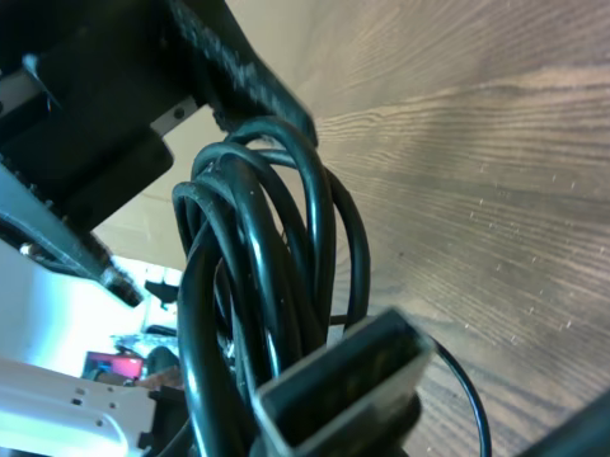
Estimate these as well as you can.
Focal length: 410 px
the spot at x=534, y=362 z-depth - 20 cm
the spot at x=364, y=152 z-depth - 46 cm
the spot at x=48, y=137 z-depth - 16 cm
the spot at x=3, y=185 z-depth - 12 cm
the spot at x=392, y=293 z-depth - 34 cm
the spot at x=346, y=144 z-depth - 53 cm
